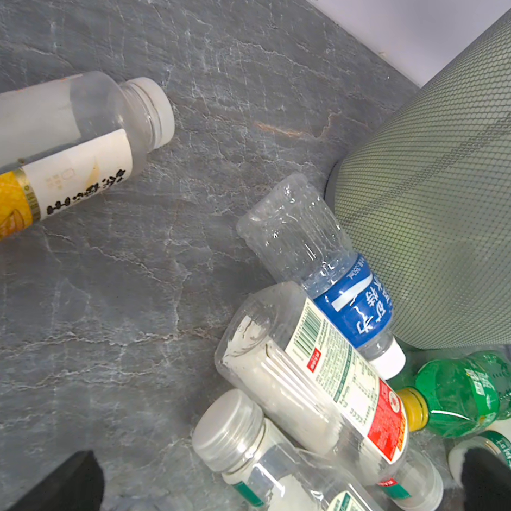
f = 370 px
Input: If a level laser beam moves upward across the image from its bottom, which of the blue-labelled bottle near 290,230 or the white-capped bottle near 286,357 does it cross first?
Output: the white-capped bottle
Input: If this photo were rotated 90 degrees counterclockwise, would the green bottle near 468,390 be above or below the blue-labelled bottle near 290,230?
Output: above
Input: Would nudging the blue-labelled bottle near 290,230 leftward in the camera's view give it more room from the green bottle near 468,390?
Output: yes
Input: Compared with the blue-labelled bottle near 290,230, does the white-capped bottle near 286,357 have more room between it and the photo's top edge?
Output: yes
